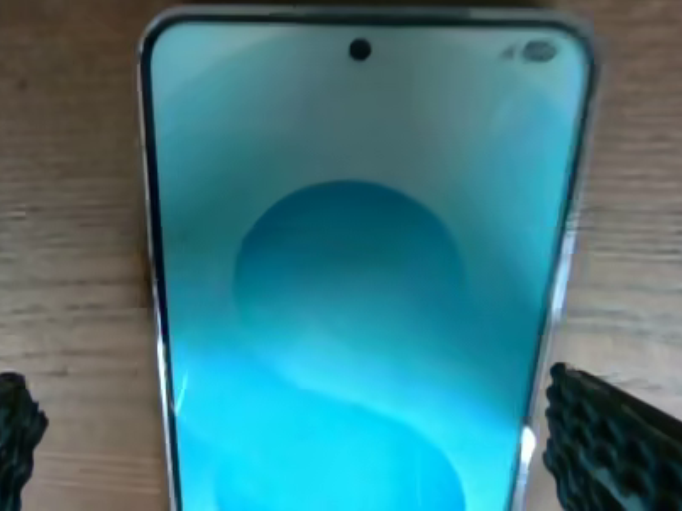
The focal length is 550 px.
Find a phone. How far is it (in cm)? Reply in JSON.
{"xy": [361, 132], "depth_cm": 8.8}
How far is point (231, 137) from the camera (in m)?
0.090
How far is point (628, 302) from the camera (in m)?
0.102
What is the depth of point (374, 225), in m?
0.093
